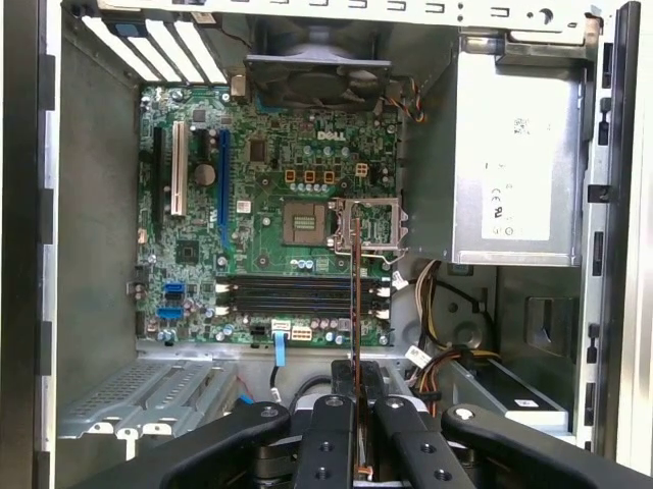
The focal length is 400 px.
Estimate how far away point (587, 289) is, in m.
0.241
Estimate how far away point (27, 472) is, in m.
0.232
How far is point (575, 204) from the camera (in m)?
0.249
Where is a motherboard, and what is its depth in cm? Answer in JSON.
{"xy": [252, 191], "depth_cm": 38.4}
